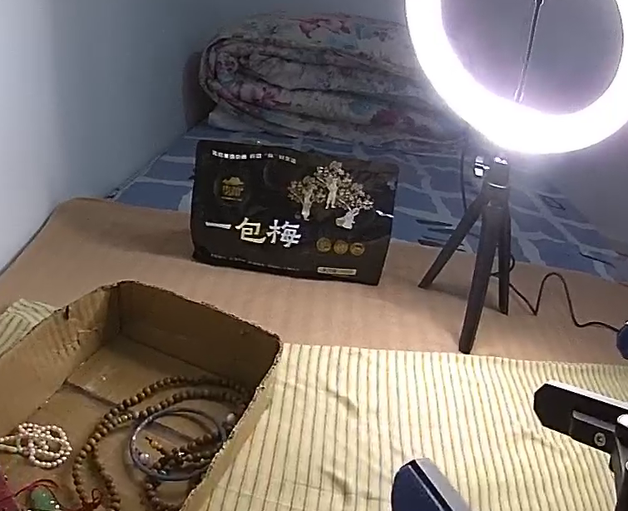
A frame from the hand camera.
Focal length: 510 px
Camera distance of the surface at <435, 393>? 455 mm
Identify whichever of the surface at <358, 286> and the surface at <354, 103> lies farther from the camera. The surface at <354, 103>
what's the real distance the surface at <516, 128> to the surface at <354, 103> 802 mm
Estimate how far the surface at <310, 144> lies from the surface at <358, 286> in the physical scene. 684 mm
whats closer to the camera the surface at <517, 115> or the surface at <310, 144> The surface at <517, 115>
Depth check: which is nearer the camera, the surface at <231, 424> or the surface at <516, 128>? The surface at <231, 424>
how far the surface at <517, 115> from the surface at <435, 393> 283 mm
